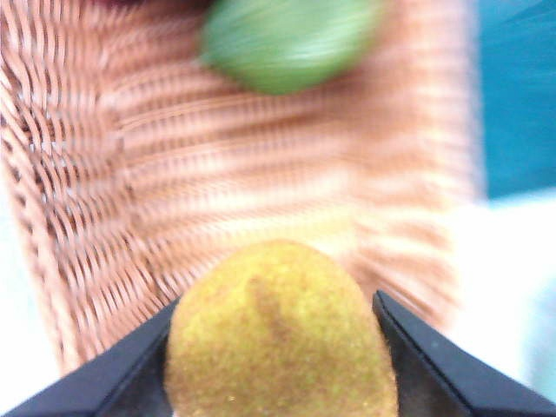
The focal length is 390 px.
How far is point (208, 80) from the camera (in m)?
0.219
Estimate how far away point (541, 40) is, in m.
0.239
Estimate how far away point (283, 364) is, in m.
0.082
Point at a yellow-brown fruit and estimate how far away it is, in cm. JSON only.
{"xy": [280, 334], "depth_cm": 8.3}
